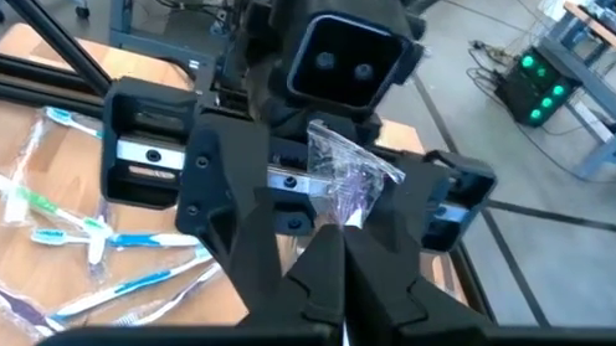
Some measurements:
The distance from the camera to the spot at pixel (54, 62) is 59 centimetres.
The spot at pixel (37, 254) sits 40 centimetres from the camera.
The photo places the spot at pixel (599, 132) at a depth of 332 centimetres.
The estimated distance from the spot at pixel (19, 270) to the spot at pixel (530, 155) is 327 centimetres.
